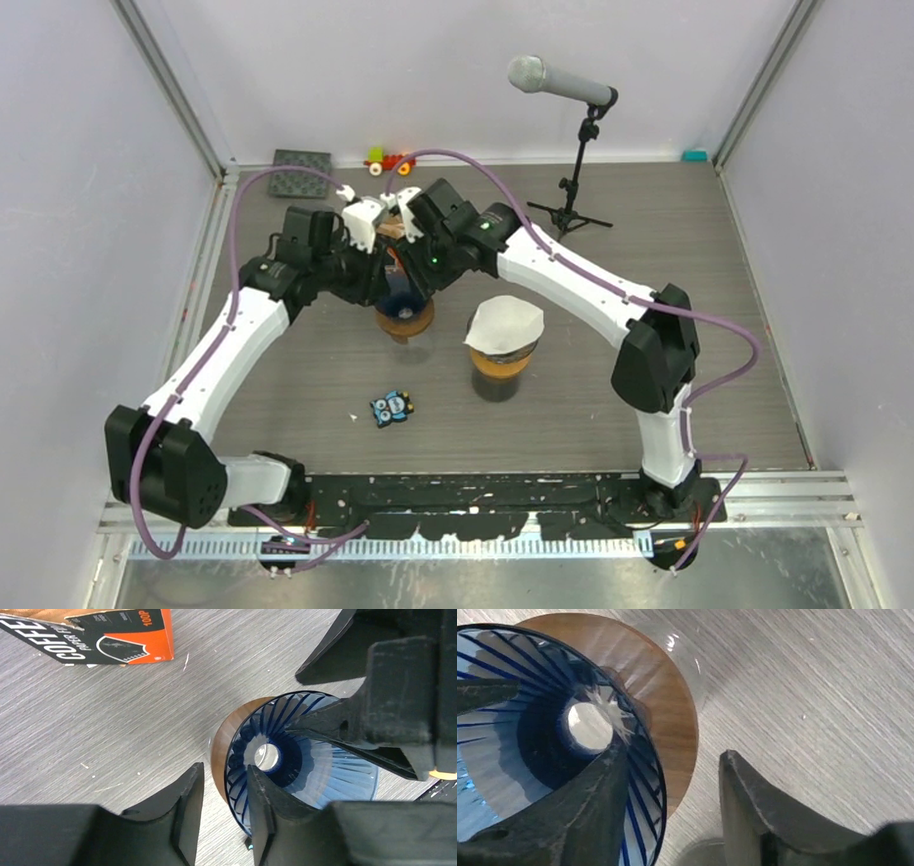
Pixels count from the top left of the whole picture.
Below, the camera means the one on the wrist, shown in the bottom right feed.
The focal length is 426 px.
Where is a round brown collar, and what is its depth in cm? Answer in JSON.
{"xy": [663, 690], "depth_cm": 15.9}
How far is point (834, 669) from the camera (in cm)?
29.1
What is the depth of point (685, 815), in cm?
32.8
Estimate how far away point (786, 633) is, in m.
0.29
